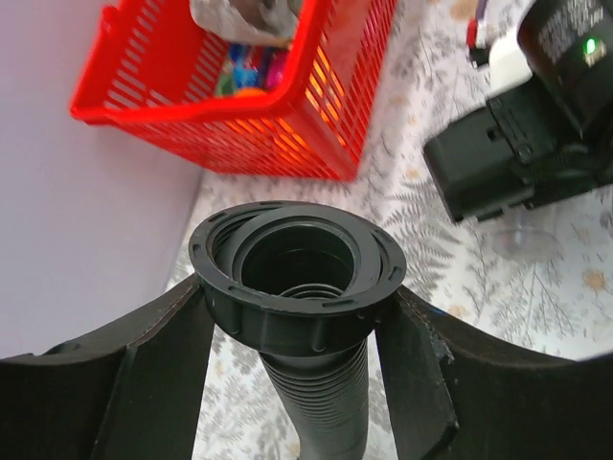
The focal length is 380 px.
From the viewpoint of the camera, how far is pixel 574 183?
306 millimetres

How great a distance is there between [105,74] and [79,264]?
257 millimetres

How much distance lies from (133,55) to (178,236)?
11.32 inches

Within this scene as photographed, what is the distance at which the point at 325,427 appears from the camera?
157 millimetres

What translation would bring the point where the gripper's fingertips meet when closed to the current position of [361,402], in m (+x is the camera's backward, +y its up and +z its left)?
(-0.011, -0.055, -0.028)

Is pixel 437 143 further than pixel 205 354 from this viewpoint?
Yes

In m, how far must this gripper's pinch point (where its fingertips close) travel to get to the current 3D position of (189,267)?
0.495

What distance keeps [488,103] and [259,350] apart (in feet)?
0.687

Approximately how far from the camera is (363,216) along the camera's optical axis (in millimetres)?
497

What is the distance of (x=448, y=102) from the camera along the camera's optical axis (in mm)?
488

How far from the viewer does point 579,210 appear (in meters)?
0.387

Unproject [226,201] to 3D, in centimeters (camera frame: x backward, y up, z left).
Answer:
(-61.4, 5.2, 11.8)

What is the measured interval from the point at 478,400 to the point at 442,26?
0.588m

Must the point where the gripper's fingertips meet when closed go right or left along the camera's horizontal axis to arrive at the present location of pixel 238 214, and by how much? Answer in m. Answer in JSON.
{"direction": "left", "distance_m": 0.022}

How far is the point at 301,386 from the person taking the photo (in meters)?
0.130

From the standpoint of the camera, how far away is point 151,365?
0.271 feet

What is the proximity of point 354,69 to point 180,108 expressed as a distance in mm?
214

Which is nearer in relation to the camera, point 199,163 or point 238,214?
point 238,214

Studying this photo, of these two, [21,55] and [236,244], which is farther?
[21,55]

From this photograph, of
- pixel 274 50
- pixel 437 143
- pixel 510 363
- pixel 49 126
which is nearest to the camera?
pixel 510 363

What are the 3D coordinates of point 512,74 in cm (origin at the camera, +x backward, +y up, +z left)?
(-30.0, 12.9, -17.3)

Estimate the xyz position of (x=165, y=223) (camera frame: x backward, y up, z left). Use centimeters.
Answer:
(-62.4, 1.6, 22.3)

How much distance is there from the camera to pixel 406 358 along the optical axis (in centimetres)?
10.1

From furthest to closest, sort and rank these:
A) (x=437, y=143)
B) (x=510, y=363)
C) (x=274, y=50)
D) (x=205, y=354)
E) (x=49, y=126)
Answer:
(x=274, y=50), (x=49, y=126), (x=437, y=143), (x=205, y=354), (x=510, y=363)

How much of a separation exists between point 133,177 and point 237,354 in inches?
11.96

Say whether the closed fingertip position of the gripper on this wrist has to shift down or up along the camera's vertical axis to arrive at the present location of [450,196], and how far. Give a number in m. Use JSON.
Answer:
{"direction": "up", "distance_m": 0.041}

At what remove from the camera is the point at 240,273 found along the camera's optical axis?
12.4cm
